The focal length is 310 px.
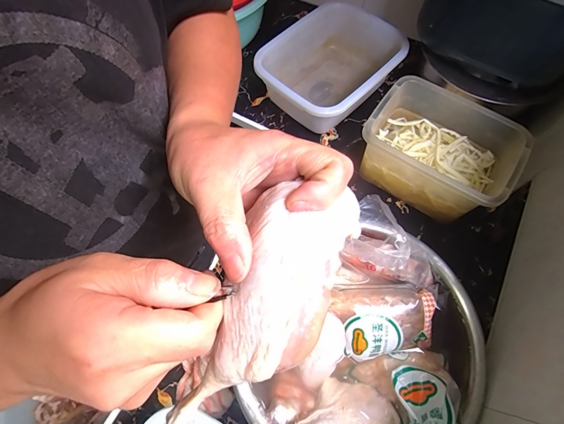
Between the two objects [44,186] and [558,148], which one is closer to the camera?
[44,186]

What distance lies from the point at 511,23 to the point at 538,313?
378mm

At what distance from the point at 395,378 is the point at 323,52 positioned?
2.363 feet

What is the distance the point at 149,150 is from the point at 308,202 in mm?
168

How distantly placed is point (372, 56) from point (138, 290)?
0.752 meters

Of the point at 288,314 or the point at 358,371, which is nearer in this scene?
the point at 288,314

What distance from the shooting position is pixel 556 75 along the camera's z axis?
0.448 m

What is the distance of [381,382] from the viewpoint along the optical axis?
41.7cm

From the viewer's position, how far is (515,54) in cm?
43.7

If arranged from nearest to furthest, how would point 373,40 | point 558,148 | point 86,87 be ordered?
point 86,87
point 558,148
point 373,40

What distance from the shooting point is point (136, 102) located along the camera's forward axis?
0.218 m

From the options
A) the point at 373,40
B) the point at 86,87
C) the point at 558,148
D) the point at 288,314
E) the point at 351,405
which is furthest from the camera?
the point at 373,40

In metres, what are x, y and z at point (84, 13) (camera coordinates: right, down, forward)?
(-0.112, -0.112, 0.174)

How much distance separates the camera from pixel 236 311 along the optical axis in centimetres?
15.5

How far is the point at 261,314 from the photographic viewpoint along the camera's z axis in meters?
0.149

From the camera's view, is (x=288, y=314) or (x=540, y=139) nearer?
(x=288, y=314)

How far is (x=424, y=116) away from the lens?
1.950 feet

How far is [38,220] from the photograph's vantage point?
0.195 m

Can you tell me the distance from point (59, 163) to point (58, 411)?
1.251 meters

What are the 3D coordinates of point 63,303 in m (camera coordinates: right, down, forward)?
(-0.094, 0.040, 0.132)

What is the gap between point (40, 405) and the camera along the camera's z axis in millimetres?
1069

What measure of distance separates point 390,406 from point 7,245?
44.0cm

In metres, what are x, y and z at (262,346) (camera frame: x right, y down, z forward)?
(-0.009, 0.065, 0.148)
